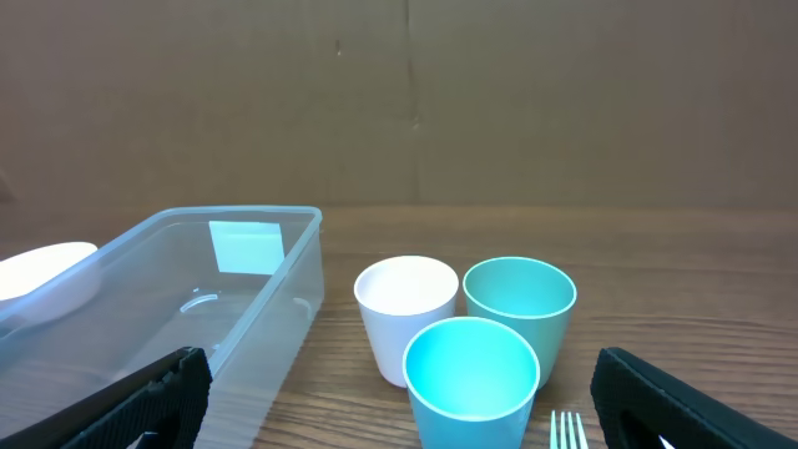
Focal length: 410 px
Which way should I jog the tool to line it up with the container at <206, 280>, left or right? left
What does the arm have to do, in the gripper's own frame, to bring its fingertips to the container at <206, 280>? left: 21.5 cm; down: 17.6 cm; forward: 31.3 cm
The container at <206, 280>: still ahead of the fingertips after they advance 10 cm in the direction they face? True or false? true
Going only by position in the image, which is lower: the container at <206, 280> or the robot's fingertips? the robot's fingertips
